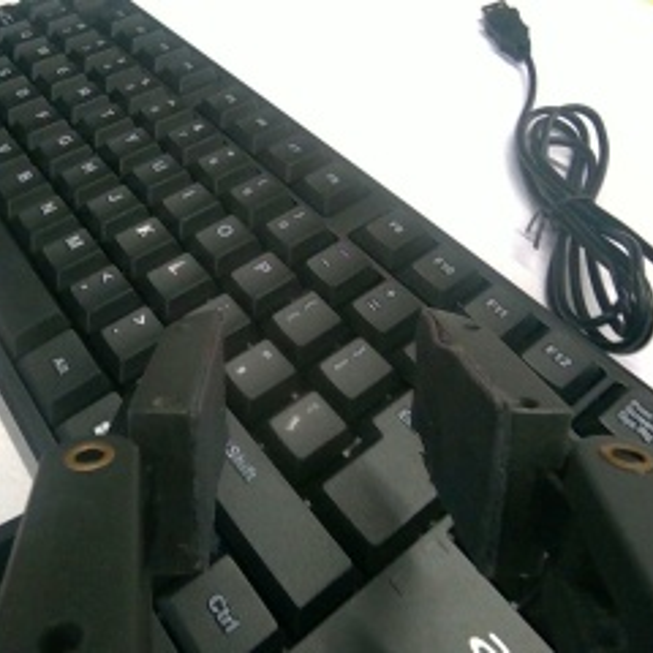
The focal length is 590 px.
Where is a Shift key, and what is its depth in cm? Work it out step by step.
Position in the image: (295, 564)
Edges: (234, 550), (299, 497)
Apparent size = √((299 - 234)² + (550 - 497)²) = 84 px
Physical size ≈ 1.7 cm
Distance from the camera = focal length × physical size / apparent size = 590 × 1.7 / 84 = 11.9 cm
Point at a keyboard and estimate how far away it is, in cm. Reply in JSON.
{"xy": [123, 199], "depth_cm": 18.3}
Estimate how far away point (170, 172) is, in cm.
19.0
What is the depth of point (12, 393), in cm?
15.0
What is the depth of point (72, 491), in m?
0.064
